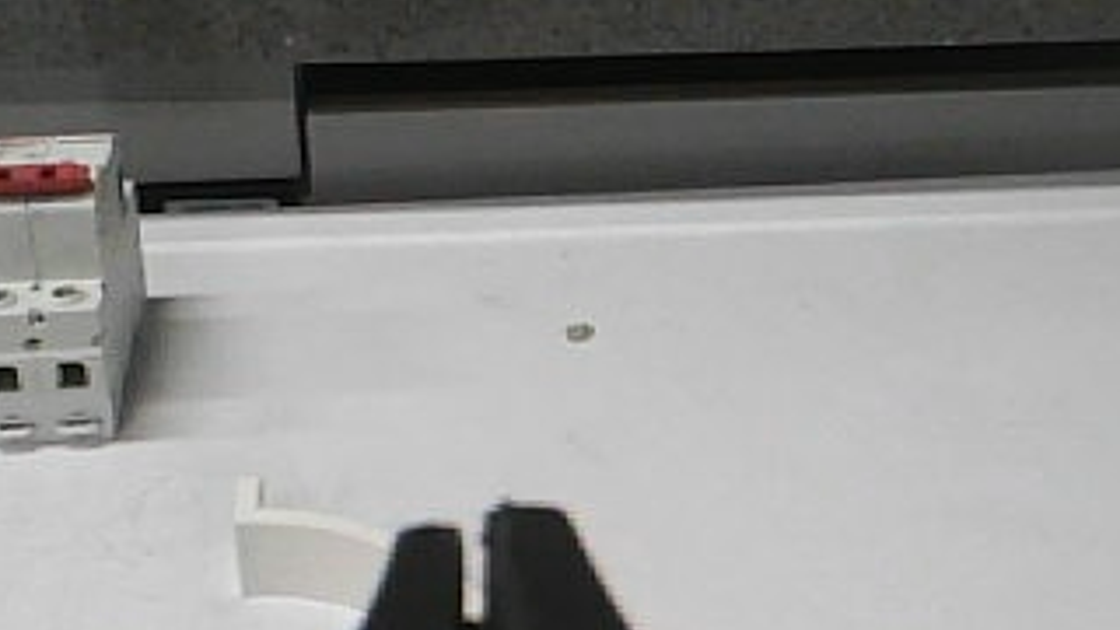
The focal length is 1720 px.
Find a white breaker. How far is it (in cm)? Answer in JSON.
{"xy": [50, 222], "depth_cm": 45.5}
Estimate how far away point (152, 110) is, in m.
0.570
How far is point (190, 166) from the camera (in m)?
0.582
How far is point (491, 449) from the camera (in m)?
0.463
